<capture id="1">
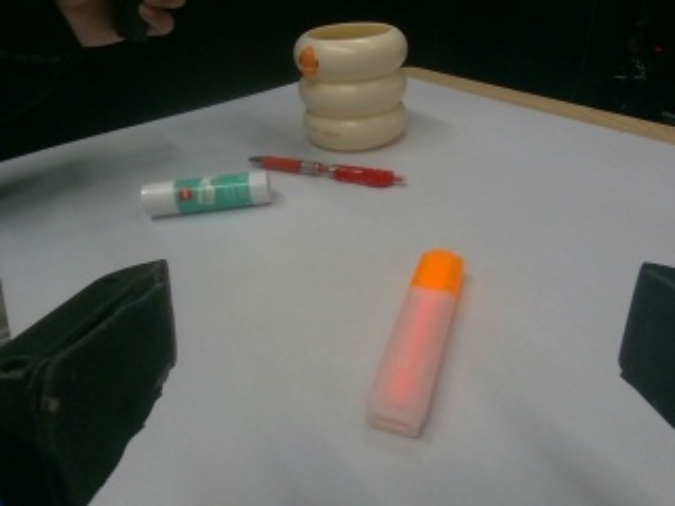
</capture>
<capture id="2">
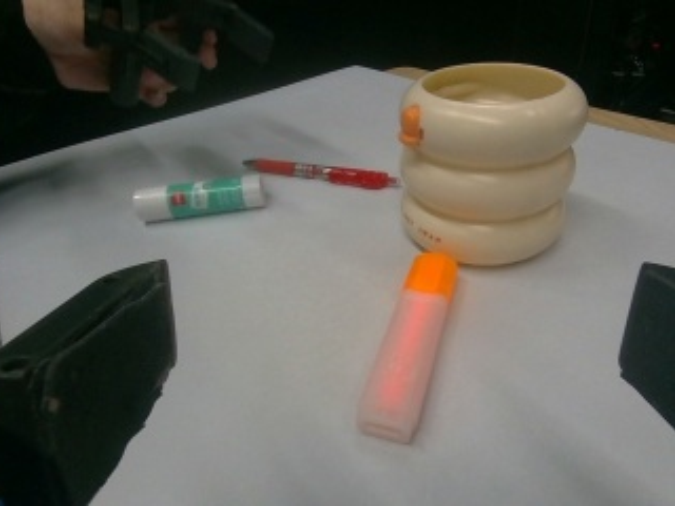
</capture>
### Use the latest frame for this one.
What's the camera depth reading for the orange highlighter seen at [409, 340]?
0.216 m

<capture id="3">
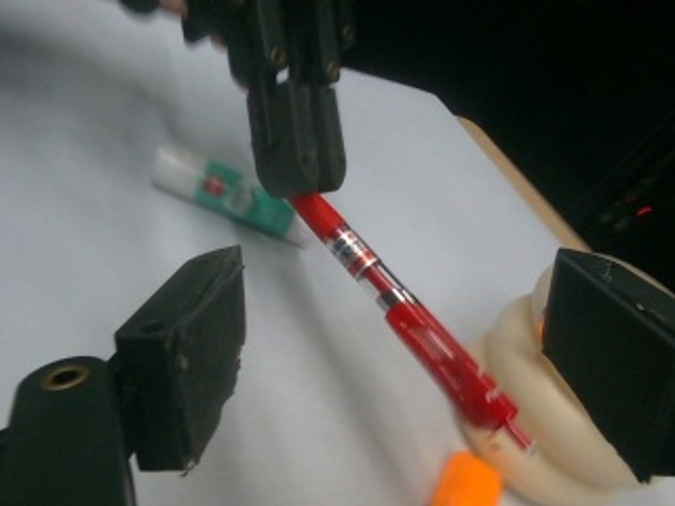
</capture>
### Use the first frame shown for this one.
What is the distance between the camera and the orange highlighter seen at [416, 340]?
0.216 m

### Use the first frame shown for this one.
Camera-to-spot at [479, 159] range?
0.399 m

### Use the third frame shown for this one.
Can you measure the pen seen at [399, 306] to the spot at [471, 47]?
1.444 m

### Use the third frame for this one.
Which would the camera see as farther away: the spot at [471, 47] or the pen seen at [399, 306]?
the spot at [471, 47]

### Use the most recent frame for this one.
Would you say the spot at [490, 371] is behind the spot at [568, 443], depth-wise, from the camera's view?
yes

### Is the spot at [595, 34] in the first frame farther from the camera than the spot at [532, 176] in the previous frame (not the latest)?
yes

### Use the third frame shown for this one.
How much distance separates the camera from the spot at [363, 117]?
0.460 m

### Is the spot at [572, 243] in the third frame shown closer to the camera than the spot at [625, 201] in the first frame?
no

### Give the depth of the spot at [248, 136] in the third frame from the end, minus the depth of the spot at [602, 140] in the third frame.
-0.863 m

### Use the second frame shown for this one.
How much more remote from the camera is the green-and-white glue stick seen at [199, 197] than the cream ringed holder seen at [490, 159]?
0.118 m

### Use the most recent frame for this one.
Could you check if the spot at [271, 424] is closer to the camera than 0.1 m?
no

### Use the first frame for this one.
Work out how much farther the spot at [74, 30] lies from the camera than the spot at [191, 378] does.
0.135 m

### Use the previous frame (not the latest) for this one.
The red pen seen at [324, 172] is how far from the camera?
0.388 m

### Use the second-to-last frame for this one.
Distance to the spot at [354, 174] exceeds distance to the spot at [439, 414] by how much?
0.176 m

